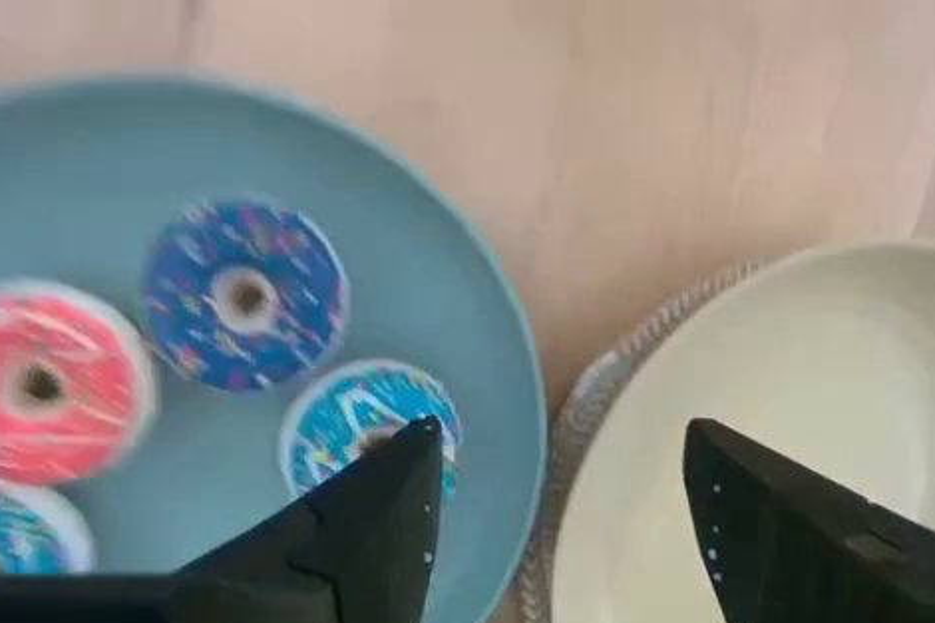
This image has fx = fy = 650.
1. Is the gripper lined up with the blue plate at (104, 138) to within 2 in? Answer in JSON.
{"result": false}
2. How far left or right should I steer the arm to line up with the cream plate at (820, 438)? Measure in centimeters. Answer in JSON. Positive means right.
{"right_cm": 10.2}
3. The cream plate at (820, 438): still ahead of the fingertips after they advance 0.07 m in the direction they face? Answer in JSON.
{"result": true}
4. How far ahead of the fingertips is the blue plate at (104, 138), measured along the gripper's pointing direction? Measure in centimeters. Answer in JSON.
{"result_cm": 5.9}
